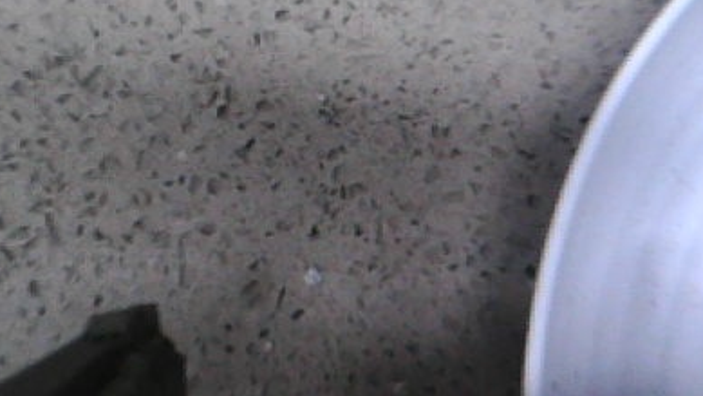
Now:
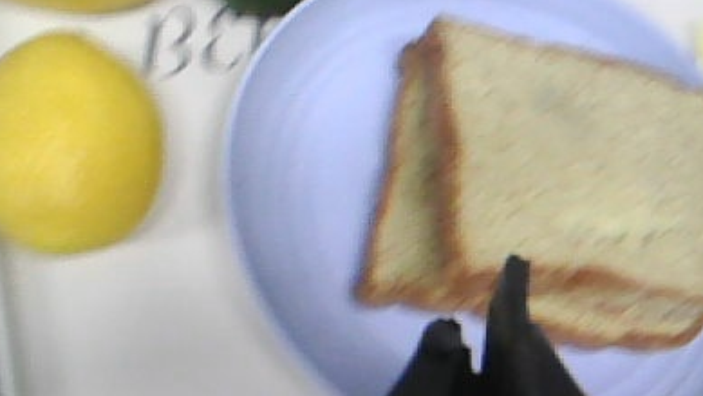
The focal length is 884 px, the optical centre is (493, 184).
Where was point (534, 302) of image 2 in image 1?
out of view
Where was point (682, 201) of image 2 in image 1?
out of view
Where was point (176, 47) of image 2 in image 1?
out of view
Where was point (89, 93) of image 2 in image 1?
out of view
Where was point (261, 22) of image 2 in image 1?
out of view
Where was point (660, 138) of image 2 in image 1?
out of view
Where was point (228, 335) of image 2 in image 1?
out of view
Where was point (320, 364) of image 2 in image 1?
out of view
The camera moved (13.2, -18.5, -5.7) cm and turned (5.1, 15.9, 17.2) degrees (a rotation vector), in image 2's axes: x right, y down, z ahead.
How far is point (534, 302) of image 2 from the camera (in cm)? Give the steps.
Match in image 1: out of view, so can't triangulate
Depth ~ 32.2 cm
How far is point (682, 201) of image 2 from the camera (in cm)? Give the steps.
Match in image 1: out of view, so can't triangulate
Depth ~ 32.3 cm
